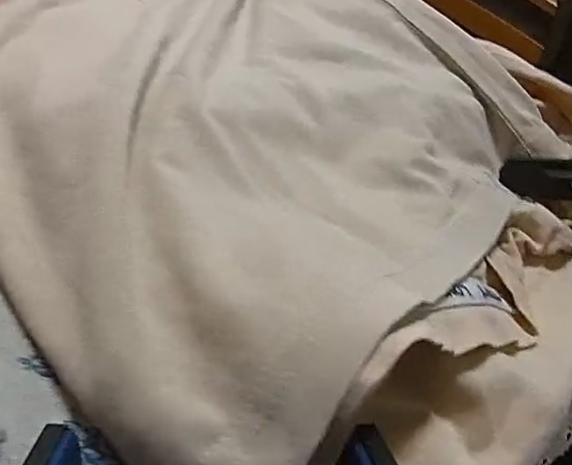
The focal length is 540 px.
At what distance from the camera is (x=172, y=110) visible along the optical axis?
0.185 metres

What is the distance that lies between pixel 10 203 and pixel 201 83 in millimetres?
87

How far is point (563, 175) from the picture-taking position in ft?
0.726

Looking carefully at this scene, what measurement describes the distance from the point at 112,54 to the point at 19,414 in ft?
0.483

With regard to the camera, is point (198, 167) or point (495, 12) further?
point (495, 12)

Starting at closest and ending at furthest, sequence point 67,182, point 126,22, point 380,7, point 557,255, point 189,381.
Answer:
point 189,381 → point 67,182 → point 557,255 → point 126,22 → point 380,7

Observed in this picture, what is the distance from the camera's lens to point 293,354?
11.8 centimetres

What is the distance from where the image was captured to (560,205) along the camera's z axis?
239mm

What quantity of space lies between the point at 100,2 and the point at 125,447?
227 mm

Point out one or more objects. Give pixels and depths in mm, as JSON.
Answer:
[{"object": "beige garment", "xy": [218, 203], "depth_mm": 156}]

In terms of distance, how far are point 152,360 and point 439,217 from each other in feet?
0.367

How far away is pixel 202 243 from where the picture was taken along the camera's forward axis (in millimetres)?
140

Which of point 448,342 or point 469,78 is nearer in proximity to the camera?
point 448,342

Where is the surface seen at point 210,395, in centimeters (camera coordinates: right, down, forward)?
(-1.7, 3.6, 11.6)

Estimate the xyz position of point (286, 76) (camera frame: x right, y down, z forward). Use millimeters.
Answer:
(1, -65, 219)

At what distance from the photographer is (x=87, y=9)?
24.3cm

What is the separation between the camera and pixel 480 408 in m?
0.133

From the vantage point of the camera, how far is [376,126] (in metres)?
0.209
